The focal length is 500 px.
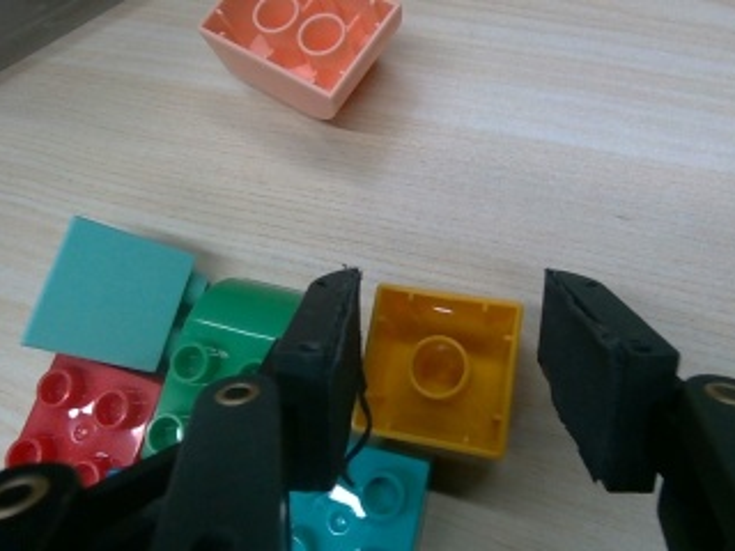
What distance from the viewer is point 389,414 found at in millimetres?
92

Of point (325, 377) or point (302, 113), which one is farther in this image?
point (302, 113)

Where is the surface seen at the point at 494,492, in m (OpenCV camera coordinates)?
(0.030, 0.052, 0.116)

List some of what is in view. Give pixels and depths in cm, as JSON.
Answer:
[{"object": "yellow block", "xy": [444, 368], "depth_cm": 9.4}, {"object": "pale teal block", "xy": [111, 295], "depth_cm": 12.5}, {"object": "orange block", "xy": [302, 44], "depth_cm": 13.3}, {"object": "red block", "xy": [88, 407], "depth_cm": 12.4}, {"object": "green block", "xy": [226, 338], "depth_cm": 12.0}, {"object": "table", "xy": [667, 138], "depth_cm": 12.7}]

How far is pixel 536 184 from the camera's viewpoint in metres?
0.133

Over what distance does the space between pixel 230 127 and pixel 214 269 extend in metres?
0.046

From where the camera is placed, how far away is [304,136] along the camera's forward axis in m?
0.153

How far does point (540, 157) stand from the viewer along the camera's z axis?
0.440 feet

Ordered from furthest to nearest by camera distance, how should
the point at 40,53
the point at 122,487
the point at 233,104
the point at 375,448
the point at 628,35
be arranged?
1. the point at 40,53
2. the point at 233,104
3. the point at 628,35
4. the point at 375,448
5. the point at 122,487

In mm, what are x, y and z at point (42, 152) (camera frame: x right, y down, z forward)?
(-107, -41, 173)

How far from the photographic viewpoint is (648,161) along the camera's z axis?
12.7 cm

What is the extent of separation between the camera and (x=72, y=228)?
0.404 ft

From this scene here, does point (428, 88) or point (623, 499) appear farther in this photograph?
point (428, 88)

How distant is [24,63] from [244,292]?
13.3 centimetres

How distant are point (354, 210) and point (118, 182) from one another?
7.8 cm

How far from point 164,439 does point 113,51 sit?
5.37 inches

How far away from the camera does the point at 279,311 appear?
12.3 cm

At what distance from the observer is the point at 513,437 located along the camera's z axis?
0.388ft
